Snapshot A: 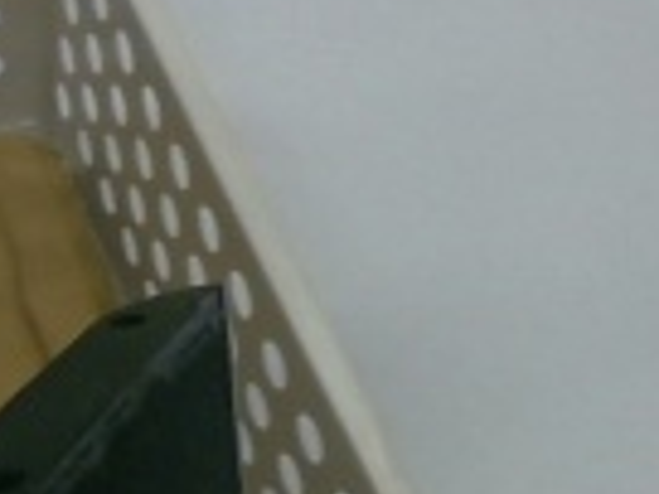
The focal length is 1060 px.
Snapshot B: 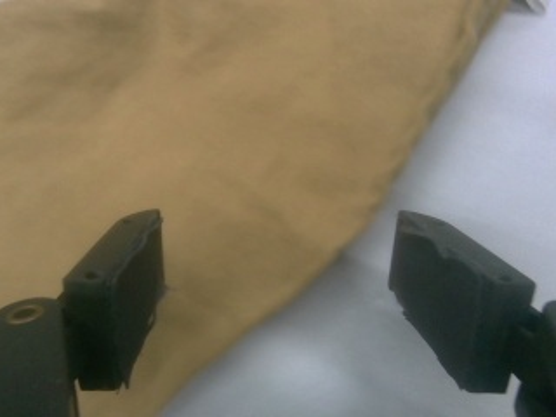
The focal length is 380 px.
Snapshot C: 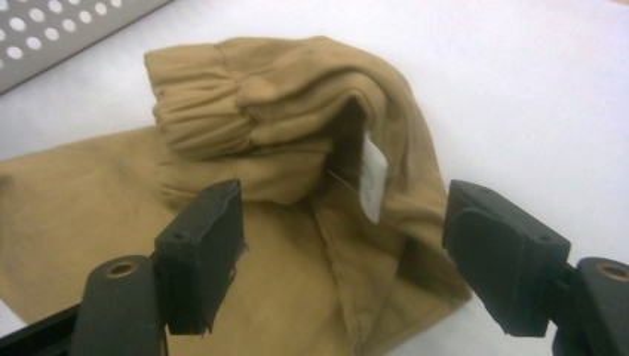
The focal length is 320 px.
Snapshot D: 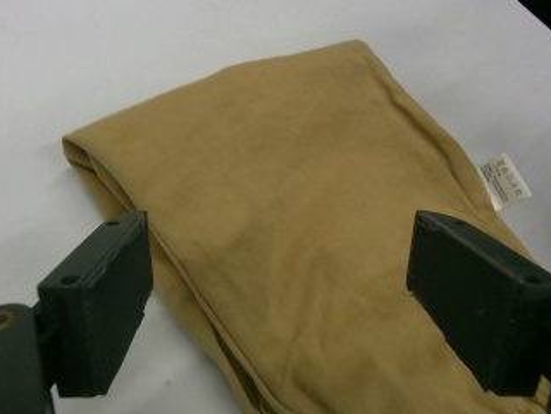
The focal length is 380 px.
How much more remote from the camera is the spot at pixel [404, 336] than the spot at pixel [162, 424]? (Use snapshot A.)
195 millimeters

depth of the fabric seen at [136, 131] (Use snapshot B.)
145 millimeters

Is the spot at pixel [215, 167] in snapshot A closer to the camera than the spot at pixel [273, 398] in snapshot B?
no

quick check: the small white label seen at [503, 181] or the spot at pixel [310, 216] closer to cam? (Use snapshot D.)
the spot at pixel [310, 216]

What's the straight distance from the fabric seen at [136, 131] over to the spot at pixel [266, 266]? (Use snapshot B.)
79 millimeters

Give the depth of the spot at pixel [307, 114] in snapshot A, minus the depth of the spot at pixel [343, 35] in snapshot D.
52 millimeters

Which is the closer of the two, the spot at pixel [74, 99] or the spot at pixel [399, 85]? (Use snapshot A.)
the spot at pixel [74, 99]

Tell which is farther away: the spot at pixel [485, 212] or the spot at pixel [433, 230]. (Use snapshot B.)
the spot at pixel [485, 212]

